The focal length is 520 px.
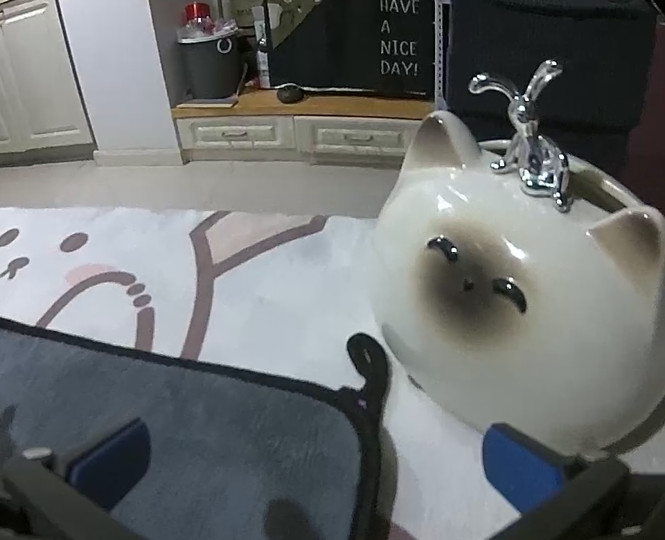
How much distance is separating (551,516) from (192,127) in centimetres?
211.6

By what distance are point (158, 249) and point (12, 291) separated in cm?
12.2

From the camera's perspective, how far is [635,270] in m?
0.171

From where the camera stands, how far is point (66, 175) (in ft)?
7.036

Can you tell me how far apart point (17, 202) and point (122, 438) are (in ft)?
7.787

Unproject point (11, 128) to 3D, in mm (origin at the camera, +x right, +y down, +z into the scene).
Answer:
(-1599, -742, 2161)

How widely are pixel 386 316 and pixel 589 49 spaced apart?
0.792m

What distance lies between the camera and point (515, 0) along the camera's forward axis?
2.444 feet

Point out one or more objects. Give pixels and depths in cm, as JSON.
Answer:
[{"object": "white ceramic cat pot", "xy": [533, 315], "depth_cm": 18.6}]

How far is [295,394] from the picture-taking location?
0.818 feet

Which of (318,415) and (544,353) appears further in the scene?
(318,415)

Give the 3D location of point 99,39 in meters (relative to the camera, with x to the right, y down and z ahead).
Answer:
(-0.923, -0.942, 1.775)

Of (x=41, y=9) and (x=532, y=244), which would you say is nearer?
(x=532, y=244)

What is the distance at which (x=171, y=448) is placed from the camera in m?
0.225

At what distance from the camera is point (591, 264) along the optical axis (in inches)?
7.02

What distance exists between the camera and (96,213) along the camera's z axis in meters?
0.405

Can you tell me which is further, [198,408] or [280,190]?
[280,190]

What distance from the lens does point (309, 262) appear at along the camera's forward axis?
0.340 m
